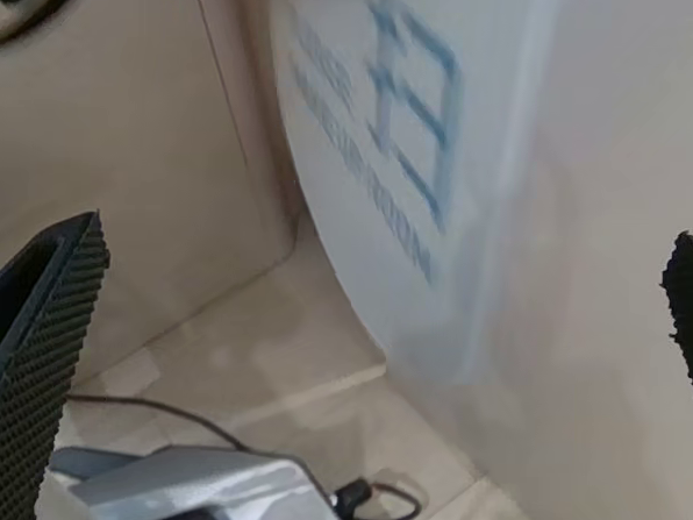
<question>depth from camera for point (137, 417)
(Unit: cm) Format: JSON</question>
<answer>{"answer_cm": 104.9}</answer>
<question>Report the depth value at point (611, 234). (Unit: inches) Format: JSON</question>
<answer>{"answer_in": 19.3}</answer>
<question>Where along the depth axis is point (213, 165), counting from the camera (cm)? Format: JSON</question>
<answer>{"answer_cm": 99.4}</answer>
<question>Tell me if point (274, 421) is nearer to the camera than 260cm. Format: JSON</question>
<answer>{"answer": true}</answer>
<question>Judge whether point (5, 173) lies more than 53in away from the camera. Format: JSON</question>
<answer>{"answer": false}</answer>
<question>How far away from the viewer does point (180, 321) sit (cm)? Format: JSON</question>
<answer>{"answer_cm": 113.0}</answer>
